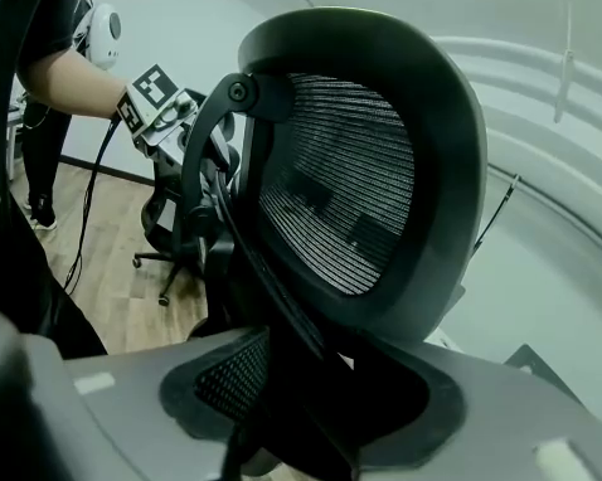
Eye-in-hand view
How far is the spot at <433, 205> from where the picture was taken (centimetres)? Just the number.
6.9
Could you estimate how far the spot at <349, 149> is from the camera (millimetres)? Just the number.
98
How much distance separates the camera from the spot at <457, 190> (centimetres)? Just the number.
6.3
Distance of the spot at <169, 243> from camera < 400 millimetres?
No
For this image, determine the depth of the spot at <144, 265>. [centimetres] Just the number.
120.7
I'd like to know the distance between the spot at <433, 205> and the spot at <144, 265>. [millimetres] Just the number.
1684
